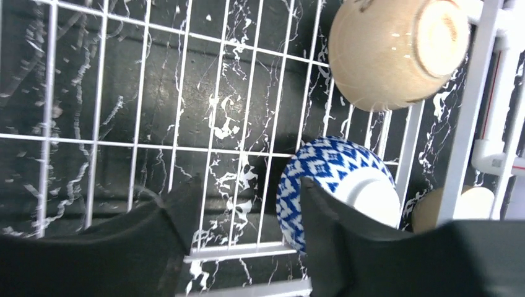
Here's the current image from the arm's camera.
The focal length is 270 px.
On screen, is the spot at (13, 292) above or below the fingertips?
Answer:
below
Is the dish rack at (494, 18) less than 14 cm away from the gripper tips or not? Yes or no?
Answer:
no
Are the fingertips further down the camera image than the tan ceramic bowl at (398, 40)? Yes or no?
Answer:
yes
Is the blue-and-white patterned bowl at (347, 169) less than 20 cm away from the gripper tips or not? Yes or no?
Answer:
yes
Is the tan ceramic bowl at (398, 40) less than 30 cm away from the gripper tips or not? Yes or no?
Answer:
yes
